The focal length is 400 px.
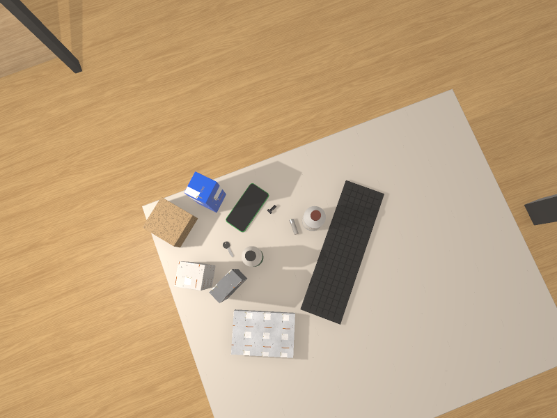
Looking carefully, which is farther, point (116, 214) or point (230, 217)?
point (116, 214)

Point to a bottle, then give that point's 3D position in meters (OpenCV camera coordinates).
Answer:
(313,218), at (0.101, 0.027, 1.154)

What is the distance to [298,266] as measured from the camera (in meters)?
1.269

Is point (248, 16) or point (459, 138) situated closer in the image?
point (459, 138)

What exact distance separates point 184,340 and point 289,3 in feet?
5.880

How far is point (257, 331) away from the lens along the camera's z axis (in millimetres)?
1207

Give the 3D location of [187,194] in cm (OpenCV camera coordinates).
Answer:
(-25.1, -4.1, 110.8)

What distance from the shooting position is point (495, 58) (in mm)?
2076

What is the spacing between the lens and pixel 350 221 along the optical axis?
1.272 m

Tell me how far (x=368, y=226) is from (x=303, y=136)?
87.7 cm

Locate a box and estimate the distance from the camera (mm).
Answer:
(170, 223), 1213 mm

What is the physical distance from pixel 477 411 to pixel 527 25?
1.942 metres

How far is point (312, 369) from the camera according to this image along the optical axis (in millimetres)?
1224

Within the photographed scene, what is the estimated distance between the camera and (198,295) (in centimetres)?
125.8

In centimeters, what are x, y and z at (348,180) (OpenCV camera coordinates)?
(22.8, -9.2, 130.8)

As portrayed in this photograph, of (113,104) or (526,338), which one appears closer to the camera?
(526,338)

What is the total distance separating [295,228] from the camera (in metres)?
1.273

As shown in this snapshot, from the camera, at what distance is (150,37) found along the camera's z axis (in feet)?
6.911

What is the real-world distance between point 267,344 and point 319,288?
231mm

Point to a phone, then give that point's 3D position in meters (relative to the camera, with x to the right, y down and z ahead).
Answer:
(247, 207), at (-0.099, -0.003, 1.289)
